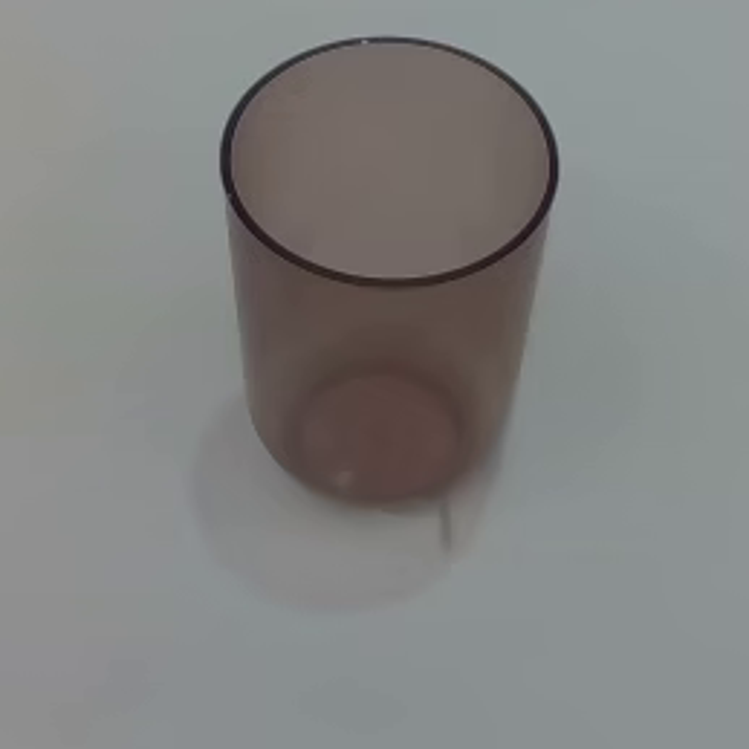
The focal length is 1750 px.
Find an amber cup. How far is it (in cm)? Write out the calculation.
Pixel: (388, 160)
Opposite edges: (235, 270), (536, 270)
Size in the image = 536 - 235 = 301 px
Actual size ≈ 6.0 cm
Distance = focal length * actual size / size in the image = 1750 * 6.0 / 301 = 34.9 cm
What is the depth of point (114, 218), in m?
0.454
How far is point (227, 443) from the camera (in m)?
0.409
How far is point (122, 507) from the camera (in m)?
0.397
